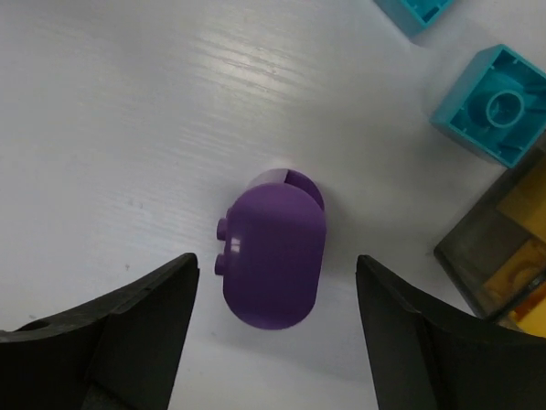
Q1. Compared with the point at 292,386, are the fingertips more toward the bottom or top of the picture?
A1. Top.

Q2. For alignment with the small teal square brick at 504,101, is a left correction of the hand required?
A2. Nope.

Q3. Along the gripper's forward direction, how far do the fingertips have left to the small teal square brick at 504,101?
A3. 3.5 cm.

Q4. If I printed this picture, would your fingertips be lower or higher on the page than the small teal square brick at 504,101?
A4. Lower.

